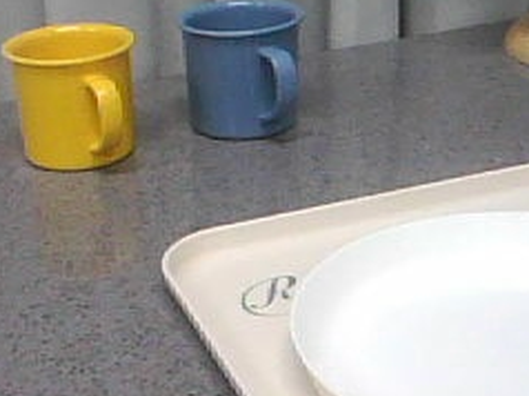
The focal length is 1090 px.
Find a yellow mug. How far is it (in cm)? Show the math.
Location: (72, 65)
Endpoints: (18, 96), (132, 96)
Size in pixels = 132 - 18 = 114 px
Actual size ≈ 6.6 cm
Depth = focal length · actual size / size in pixels = 1090 · 6.6 / 114 = 63.1 cm
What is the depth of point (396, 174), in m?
0.598
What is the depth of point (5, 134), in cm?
70.3
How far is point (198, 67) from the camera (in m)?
0.656
